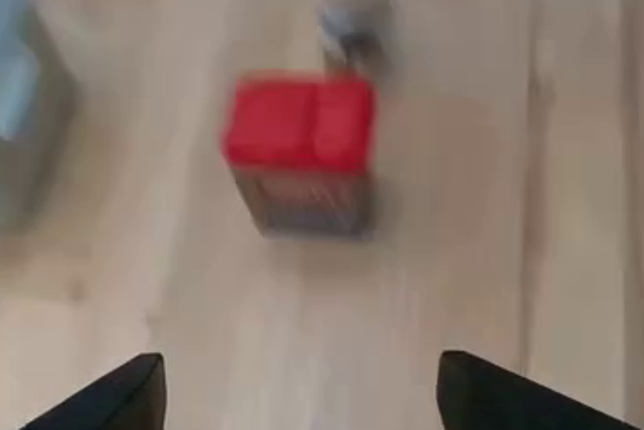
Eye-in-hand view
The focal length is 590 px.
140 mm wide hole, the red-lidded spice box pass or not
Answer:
Yep.
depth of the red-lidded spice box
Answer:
250 mm.
